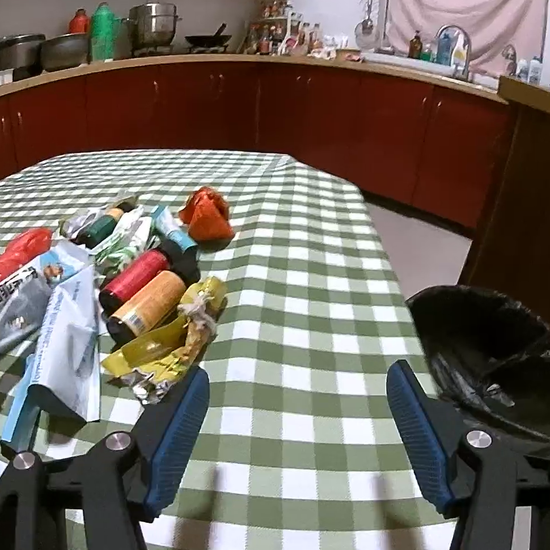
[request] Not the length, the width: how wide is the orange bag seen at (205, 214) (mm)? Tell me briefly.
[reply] 42 millimetres, roughly.
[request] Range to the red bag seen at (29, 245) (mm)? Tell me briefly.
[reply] Roughly 206 millimetres from the viewpoint.
